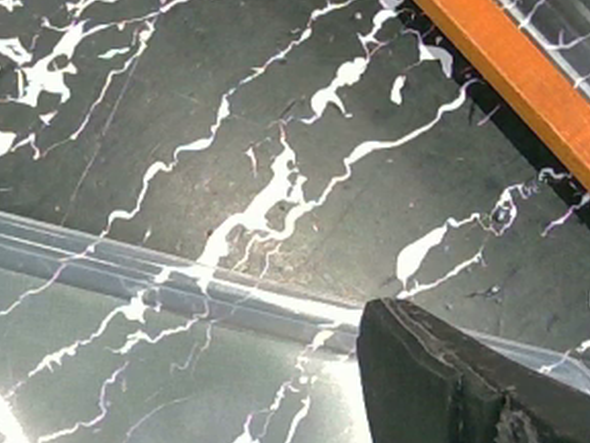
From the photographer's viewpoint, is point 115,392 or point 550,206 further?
point 550,206

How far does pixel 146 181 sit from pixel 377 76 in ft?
0.326

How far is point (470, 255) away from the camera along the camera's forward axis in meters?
0.318

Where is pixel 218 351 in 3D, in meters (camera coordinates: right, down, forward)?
(-0.029, 0.049, 0.304)

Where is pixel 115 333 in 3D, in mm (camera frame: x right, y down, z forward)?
(-68, 42, 301)

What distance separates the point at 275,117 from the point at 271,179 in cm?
2.4

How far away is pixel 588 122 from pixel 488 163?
3.8 cm

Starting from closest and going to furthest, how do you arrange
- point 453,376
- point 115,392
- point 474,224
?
point 453,376, point 115,392, point 474,224

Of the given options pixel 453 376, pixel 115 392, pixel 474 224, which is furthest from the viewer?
pixel 474 224

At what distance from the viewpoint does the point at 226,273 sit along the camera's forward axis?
1.007 ft

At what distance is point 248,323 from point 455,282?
8.0 centimetres

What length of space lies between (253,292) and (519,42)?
0.133m

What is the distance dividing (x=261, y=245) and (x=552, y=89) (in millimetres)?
119

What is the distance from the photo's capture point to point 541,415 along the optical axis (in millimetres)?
93

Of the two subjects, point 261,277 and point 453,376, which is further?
point 261,277

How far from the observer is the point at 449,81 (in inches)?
12.81

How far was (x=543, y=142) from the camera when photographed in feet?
1.004

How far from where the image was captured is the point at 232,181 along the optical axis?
12.30 inches

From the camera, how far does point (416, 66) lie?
32.5 centimetres

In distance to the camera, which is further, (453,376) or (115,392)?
(115,392)

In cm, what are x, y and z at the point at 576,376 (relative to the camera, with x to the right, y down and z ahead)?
(10.2, 5.7, 31.3)

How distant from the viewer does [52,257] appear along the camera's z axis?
30.0cm

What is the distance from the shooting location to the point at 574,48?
0.331 meters
